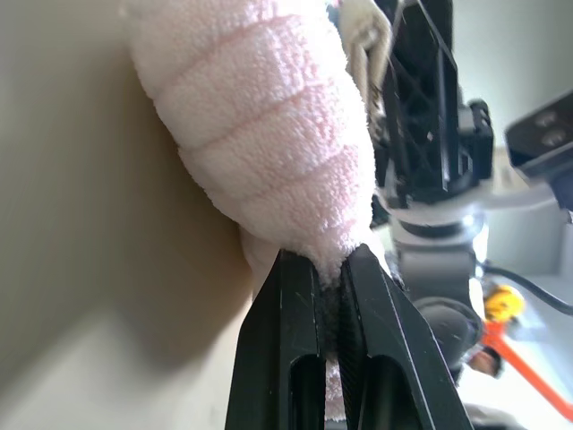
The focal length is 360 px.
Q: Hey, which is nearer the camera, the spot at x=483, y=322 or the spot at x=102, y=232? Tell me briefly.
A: It's the spot at x=102, y=232.
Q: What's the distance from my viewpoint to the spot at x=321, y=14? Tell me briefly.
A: Maybe 6.7 cm.
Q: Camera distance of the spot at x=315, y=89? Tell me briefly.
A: About 6.5 cm.
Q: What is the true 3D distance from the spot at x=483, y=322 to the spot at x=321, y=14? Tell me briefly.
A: My estimate is 22.1 cm.
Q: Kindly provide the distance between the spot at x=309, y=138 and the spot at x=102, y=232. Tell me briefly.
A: That's roughly 4.5 cm.
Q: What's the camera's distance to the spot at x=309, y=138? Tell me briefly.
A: Depth: 6.6 cm.
